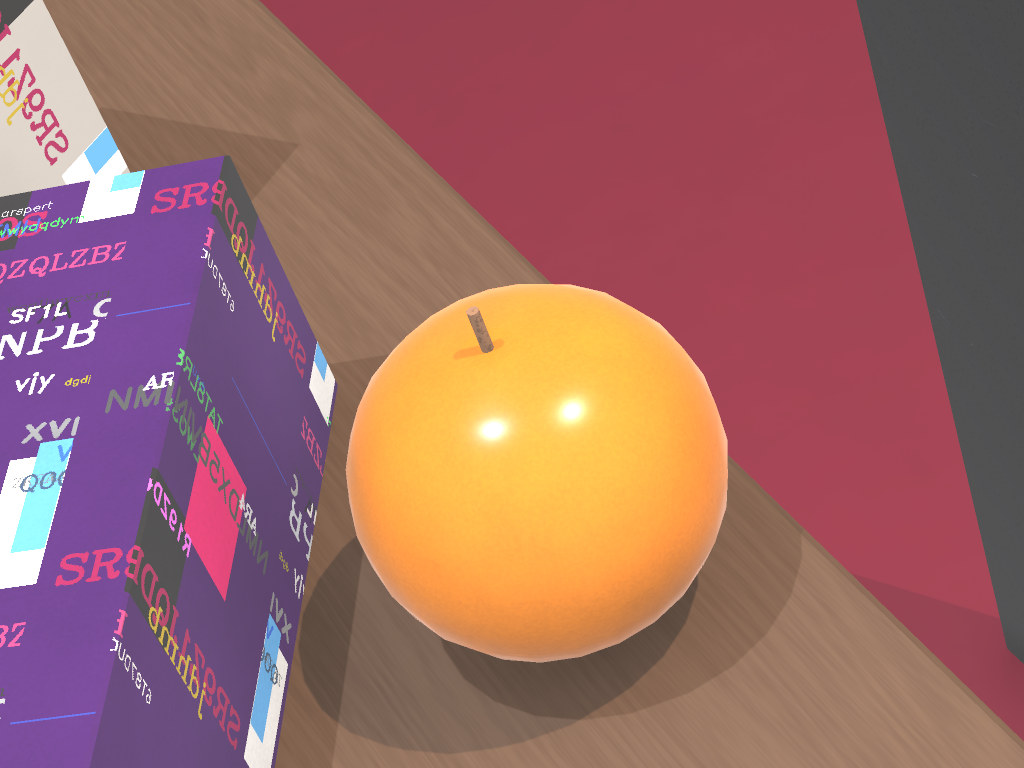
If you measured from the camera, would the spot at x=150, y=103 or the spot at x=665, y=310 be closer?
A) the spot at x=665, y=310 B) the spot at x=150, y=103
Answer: B) the spot at x=150, y=103
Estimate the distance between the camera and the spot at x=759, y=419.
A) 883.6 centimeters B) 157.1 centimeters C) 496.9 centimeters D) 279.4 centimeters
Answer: B) 157.1 centimeters
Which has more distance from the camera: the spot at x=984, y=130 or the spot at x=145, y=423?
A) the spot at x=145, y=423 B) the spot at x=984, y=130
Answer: B) the spot at x=984, y=130
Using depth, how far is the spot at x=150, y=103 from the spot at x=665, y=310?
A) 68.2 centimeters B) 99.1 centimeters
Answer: B) 99.1 centimeters
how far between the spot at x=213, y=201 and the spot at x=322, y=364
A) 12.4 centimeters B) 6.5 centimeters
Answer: B) 6.5 centimeters
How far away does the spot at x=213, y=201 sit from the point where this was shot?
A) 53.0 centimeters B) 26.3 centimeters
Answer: A) 53.0 centimeters
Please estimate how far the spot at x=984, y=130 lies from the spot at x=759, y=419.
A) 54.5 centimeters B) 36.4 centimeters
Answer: A) 54.5 centimeters
